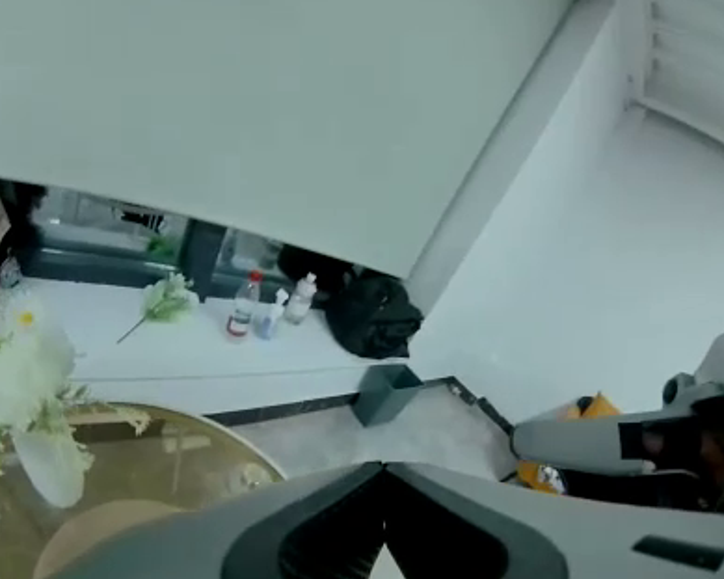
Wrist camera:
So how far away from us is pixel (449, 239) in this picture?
I'd say 1.29 metres.

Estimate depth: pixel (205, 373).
Its depth is about 0.76 metres.

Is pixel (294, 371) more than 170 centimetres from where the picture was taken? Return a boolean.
False

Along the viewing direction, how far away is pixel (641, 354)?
The camera is 1.33 metres from pixel (641, 354).

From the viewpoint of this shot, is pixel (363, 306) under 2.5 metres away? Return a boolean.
True

